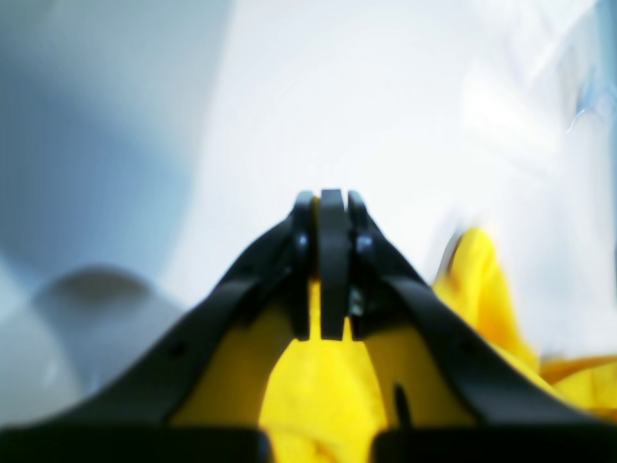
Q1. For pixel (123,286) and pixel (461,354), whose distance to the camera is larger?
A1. Pixel (123,286).

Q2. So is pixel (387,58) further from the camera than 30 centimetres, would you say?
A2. Yes.

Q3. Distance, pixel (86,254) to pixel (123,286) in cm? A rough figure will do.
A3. 3 centimetres.

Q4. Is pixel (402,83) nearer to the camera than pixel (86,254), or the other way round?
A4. Pixel (86,254).

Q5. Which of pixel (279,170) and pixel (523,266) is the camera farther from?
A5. Pixel (523,266).

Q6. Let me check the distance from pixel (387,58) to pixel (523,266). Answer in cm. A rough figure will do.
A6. 32 centimetres.

